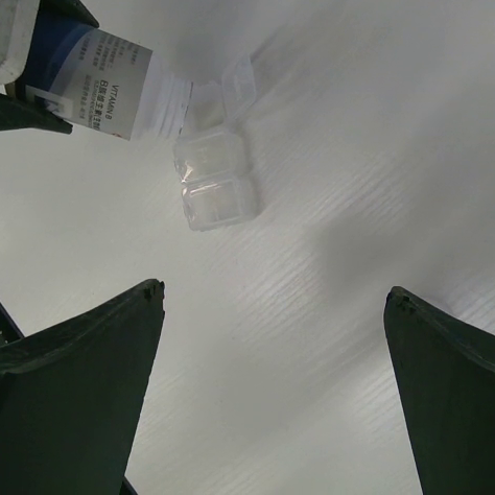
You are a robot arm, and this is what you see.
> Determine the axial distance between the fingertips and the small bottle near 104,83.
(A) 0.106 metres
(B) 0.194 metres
A
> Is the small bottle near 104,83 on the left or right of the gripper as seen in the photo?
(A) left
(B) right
A
